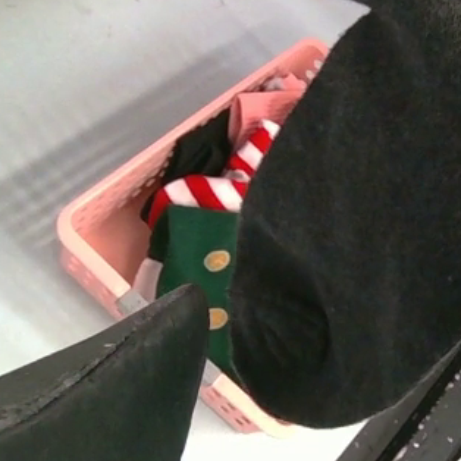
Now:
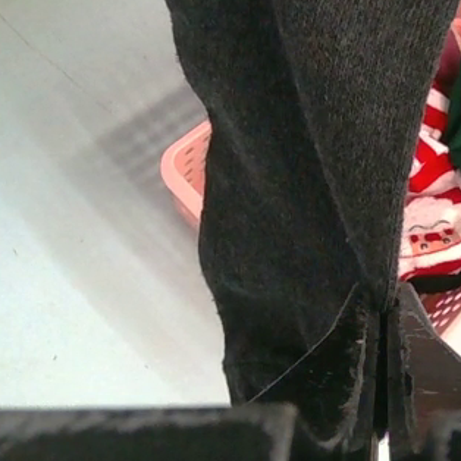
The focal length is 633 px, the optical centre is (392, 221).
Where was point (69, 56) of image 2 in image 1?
out of view
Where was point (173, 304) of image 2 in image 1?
hidden
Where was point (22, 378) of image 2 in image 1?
out of view
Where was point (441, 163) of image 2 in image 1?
hidden
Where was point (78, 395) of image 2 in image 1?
out of view
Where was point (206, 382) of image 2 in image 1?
hidden
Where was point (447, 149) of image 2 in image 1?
hidden
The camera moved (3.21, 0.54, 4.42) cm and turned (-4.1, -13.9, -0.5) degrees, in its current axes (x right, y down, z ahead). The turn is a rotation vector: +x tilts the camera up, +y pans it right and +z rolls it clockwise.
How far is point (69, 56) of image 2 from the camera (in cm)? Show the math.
Match in image 1: out of view, so can't triangulate
Depth by eye ≈ 47.3 cm
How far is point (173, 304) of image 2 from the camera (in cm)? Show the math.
Match in image 1: hidden, so can't triangulate
Depth by eye ≈ 44.1 cm
